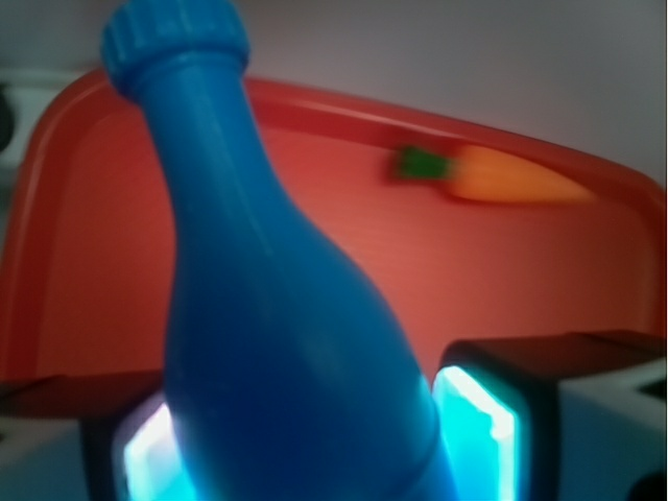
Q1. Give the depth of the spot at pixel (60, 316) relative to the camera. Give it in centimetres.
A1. Its depth is about 17.7 cm.

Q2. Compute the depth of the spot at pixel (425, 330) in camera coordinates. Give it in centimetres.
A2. Somewhere near 19.4 cm.

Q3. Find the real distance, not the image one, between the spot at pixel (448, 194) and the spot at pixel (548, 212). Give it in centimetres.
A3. Around 6.7 cm.

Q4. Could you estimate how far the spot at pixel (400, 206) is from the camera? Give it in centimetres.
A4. Roughly 20.0 cm from the viewpoint.

